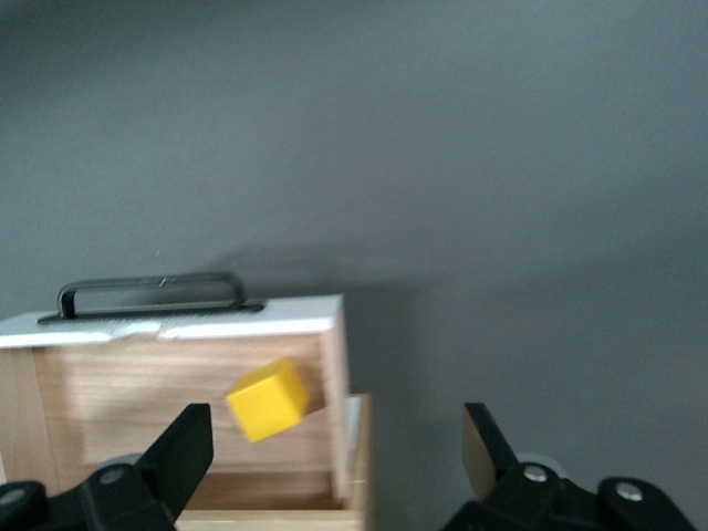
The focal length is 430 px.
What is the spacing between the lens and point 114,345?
1.414ft

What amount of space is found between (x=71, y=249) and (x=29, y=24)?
0.247 metres

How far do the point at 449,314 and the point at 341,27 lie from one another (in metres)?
0.343

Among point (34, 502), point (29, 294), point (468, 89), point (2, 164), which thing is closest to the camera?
point (34, 502)

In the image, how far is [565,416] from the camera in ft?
1.764

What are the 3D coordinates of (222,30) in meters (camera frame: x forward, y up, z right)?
(0.456, 0.255, -0.144)

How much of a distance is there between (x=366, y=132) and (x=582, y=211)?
261mm

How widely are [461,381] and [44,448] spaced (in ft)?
1.540

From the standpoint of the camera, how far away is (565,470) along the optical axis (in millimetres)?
553

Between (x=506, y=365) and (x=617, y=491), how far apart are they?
0.454m

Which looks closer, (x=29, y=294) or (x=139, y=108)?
(x=139, y=108)

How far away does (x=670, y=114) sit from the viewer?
0.460 meters

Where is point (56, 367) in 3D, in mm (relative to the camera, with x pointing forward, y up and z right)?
(444, -105, -314)

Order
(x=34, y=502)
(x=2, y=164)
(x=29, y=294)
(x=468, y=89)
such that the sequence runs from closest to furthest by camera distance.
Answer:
(x=34, y=502) → (x=468, y=89) → (x=2, y=164) → (x=29, y=294)

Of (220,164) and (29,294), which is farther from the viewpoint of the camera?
(29,294)

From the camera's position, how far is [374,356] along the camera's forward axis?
529 millimetres

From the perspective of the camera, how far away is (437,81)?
0.460 m

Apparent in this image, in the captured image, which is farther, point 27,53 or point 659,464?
point 659,464

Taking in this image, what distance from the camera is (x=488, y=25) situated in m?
0.447

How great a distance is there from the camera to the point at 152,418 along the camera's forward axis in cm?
44.3

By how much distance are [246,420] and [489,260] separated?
31.6 centimetres

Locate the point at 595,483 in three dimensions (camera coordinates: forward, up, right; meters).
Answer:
(0.553, -0.283, 0.312)

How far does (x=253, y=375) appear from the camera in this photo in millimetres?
413
